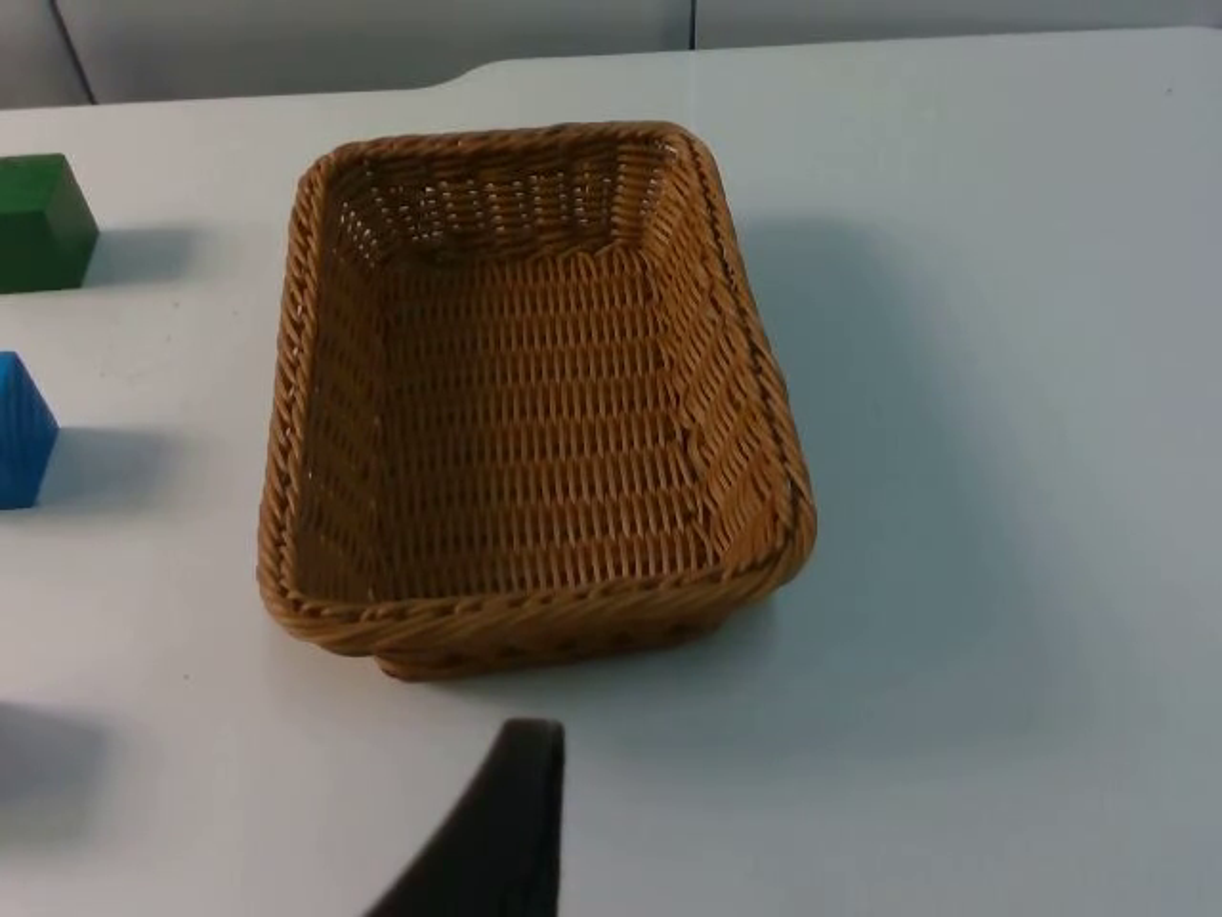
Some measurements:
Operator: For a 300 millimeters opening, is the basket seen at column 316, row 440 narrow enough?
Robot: yes
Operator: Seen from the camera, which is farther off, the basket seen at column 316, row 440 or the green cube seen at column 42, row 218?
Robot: the green cube
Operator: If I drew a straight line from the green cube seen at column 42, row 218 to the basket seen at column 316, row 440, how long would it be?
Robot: approx. 23.7 centimeters
